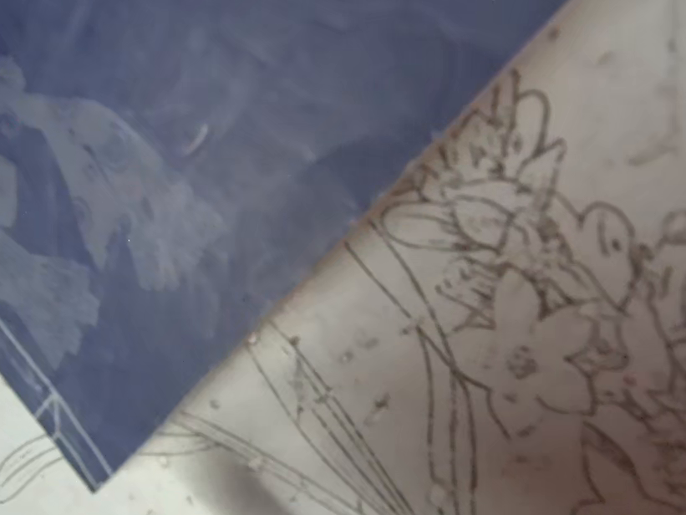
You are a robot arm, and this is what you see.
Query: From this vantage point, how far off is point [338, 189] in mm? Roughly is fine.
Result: 88
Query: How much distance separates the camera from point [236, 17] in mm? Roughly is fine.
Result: 82
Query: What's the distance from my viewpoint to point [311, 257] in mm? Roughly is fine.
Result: 92
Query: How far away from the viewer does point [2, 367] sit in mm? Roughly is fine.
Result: 116
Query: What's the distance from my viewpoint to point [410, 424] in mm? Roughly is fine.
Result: 95
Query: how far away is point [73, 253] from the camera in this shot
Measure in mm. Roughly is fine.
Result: 104
